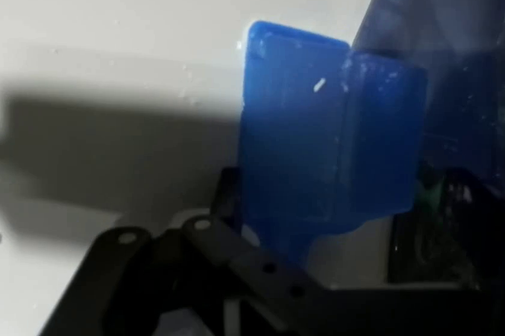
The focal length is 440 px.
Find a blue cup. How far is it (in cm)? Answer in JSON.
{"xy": [320, 137], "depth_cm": 15.1}
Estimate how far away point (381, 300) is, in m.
0.092
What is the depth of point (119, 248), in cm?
10.6
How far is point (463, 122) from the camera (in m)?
0.185
